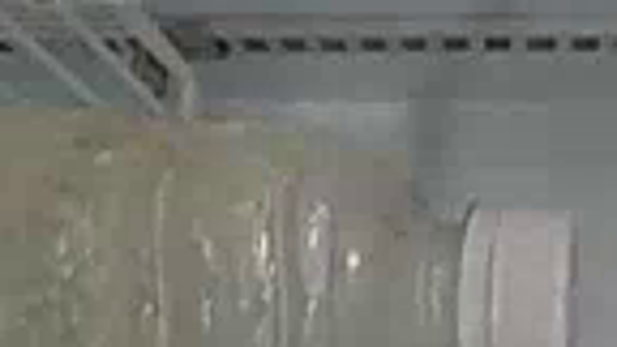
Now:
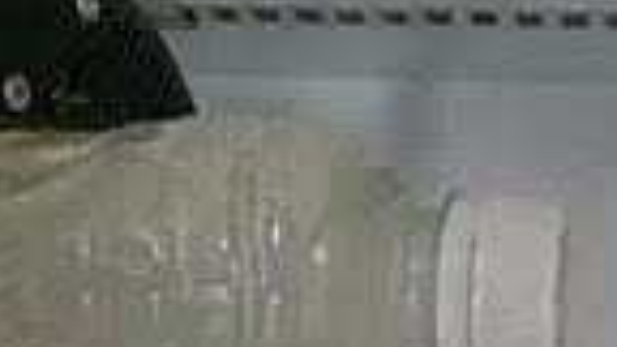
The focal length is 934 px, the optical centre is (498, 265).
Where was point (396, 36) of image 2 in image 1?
[415, 63]
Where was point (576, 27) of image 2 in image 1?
[586, 51]
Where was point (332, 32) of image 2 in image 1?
[355, 59]
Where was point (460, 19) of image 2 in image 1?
[476, 45]
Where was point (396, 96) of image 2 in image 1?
[416, 119]
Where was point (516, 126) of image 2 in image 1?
[529, 144]
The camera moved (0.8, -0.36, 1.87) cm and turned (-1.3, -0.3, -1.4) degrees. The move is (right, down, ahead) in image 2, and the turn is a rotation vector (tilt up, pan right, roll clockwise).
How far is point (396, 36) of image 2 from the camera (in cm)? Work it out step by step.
Match in image 1: (415, 63)
Lens distortion: small
Corrected for the turn = (415, 63) rotated by (1.3, 0.3, 1.4) degrees = (425, 39)
Parallax in x = 425 - 396 = 29 px
Pixels from centre = 425 - 498 = -73 px
Depth = (focal length * move right - pixels from centre * move ahead) / parallax = (934 * 0.8 - (-73) * 1.87) / 29 = (747.2 - (-136.51)) / 29 = 883.71 / 29 = 30.5 cm
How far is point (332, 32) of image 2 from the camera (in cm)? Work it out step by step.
Match in image 1: (355, 59)
Lens distortion: small
Corrected for the turn = (355, 59) rotated by (1.3, 0.3, 1.4) degrees = (365, 33)
Parallax in x = 365 - 332 = 33 px
Pixels from centre = 365 - 498 = -133 px
Depth = (focal length * move right - pixels from centre * move ahead) / parallax = (934 * 0.8 - (-133) * 1.87) / 33 = (747.2 - (-248.71)) / 33 = 995.91 / 33 = 30.2 cm
